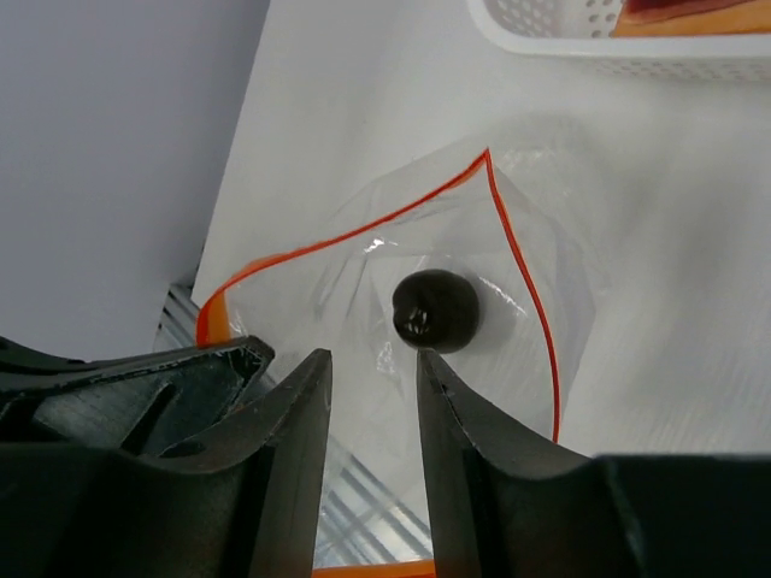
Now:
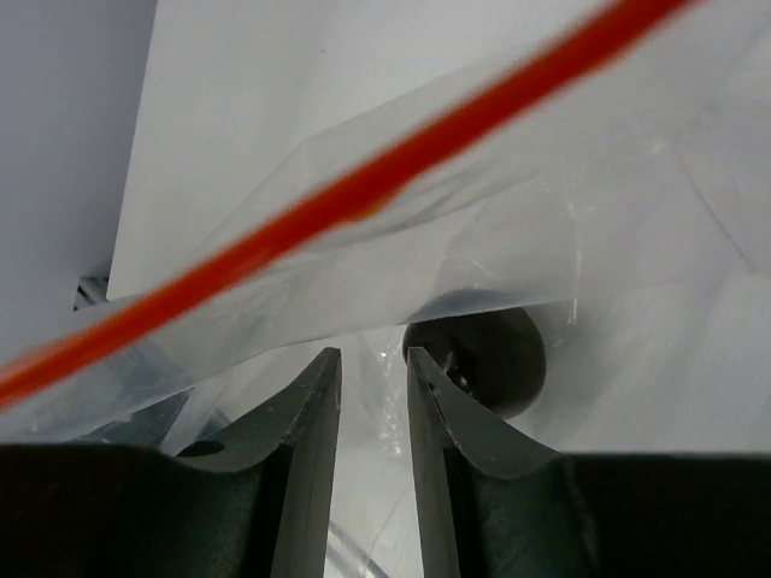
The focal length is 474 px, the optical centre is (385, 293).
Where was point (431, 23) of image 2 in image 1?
[433, 105]
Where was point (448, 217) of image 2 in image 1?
[437, 231]
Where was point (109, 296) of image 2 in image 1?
[193, 298]
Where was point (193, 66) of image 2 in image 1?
[271, 125]
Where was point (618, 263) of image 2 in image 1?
[536, 258]
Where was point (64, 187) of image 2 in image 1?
[166, 211]
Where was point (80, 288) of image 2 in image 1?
[169, 292]
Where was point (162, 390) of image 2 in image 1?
hidden
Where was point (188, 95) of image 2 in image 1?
[266, 146]
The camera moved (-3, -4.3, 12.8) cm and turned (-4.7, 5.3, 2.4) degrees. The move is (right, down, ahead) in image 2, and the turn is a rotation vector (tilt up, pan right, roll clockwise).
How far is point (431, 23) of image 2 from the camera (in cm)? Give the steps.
Same point in image 1: (433, 105)
Lens distortion: small
With the camera's turn undone = (433, 105) rotated by (4.7, -5.3, -2.4) degrees = (381, 58)
Parallax in x = 381 − 431 = -50 px
Pixels from centre = 381 − 385 = -4 px
Depth = (focal length × move right − pixels from centre × move ahead) ÷ parallax = (474 × (-3) − (-4) × 12.8) ÷ (-50) = (-1422 − (-51.2)) ÷ (-50) = -1370.8 ÷ (-50) = 27.4 cm
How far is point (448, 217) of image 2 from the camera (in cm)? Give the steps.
Same point in image 1: (437, 231)
Lens distortion: small
With the camera's turn undone = (437, 231) rotated by (4.7, -5.3, -2.4) degrees = (390, 190)
Parallax in x = 390 − 448 = -58 px
Pixels from centre = 390 − 385 = 5 px
Depth = (focal length × move right − pixels from centre × move ahead) ÷ parallax = (474 × (-3) − 5 × 12.8) ÷ (-58) = (-1422 − 64) ÷ (-58) = -1486 ÷ (-58) = 25.6 cm
